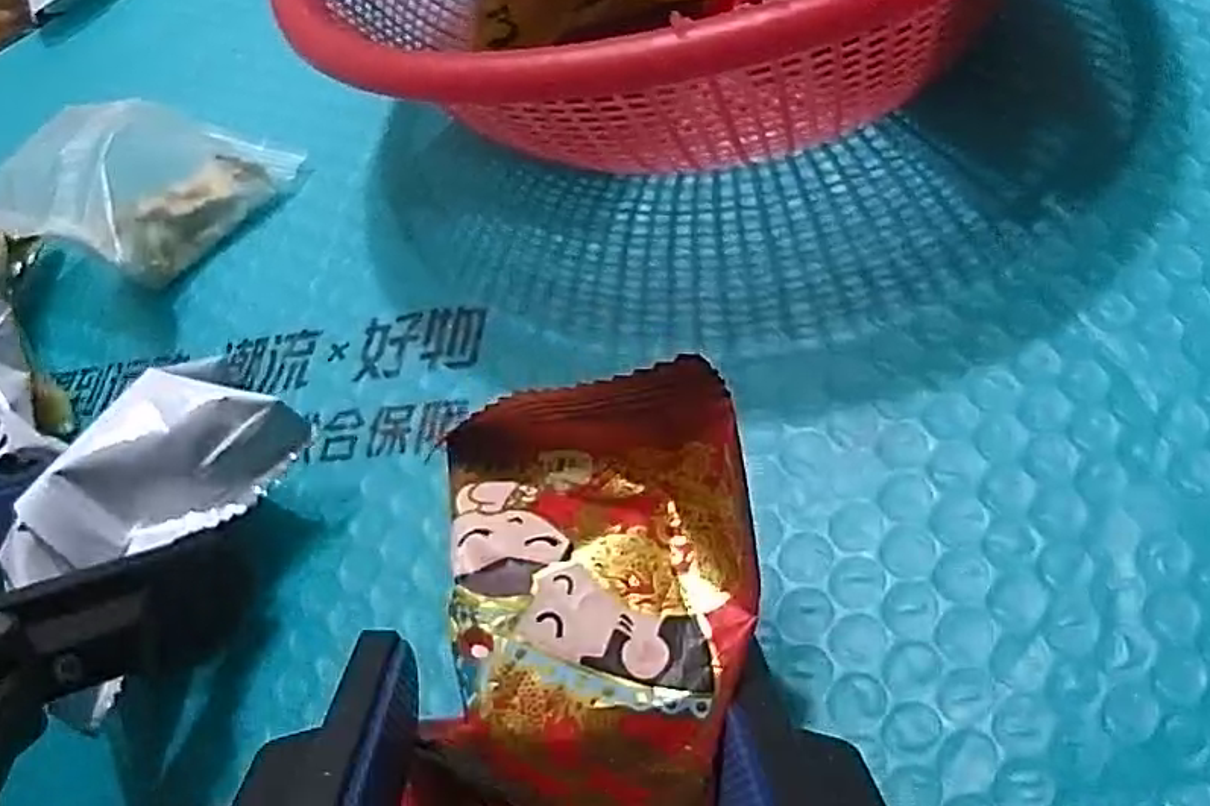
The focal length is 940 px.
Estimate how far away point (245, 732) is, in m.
0.150
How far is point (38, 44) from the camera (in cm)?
36.6
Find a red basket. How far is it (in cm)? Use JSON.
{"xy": [734, 102], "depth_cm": 14.3}
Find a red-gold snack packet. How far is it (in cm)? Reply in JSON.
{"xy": [598, 506], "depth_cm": 11.2}
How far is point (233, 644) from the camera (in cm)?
16.1
